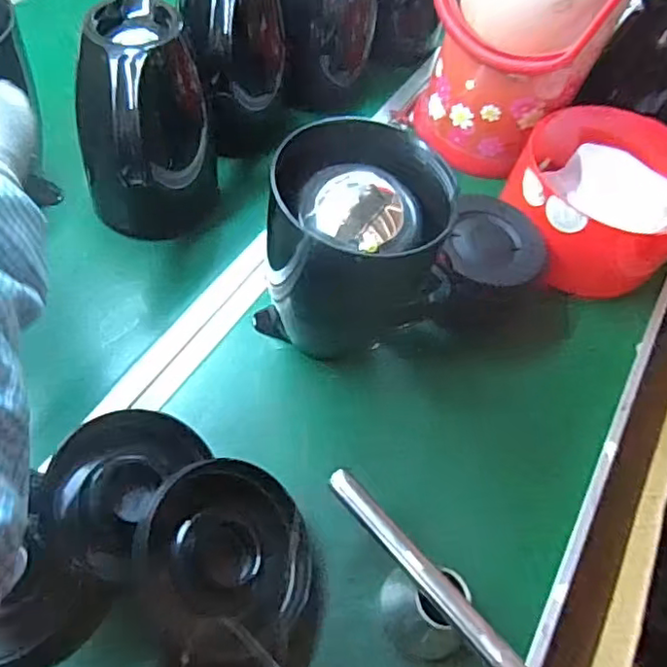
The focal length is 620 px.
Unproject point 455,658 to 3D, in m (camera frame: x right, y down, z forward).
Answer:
(0.082, 0.221, 0.449)

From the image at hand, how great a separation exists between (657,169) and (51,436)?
626mm

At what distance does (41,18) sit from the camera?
0.768 metres

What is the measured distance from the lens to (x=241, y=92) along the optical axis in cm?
62.6

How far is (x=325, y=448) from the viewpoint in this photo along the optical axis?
0.518 m

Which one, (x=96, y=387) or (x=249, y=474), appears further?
(x=96, y=387)

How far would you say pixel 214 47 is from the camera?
20.60 inches

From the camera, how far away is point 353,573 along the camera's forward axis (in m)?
0.461

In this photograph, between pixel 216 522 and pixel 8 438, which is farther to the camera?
pixel 216 522

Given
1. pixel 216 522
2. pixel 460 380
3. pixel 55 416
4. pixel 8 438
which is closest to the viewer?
pixel 8 438

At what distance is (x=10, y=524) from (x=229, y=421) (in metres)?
0.275

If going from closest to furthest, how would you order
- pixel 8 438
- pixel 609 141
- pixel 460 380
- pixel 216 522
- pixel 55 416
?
pixel 8 438 → pixel 216 522 → pixel 55 416 → pixel 460 380 → pixel 609 141

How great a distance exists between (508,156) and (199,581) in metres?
0.527

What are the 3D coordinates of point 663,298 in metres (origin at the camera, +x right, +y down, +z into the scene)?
(0.333, -0.037, 0.652)

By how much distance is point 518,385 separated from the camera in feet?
1.920

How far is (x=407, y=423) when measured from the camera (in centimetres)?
55.2

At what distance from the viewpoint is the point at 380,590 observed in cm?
45.9

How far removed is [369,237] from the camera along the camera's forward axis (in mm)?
441

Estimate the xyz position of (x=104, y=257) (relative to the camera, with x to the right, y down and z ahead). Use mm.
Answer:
(-228, -76, 592)

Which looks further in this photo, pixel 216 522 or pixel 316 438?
pixel 316 438

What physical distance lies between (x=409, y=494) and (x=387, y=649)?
0.386 ft

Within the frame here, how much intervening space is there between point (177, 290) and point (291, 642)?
31.6 centimetres

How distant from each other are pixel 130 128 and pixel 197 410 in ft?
0.759
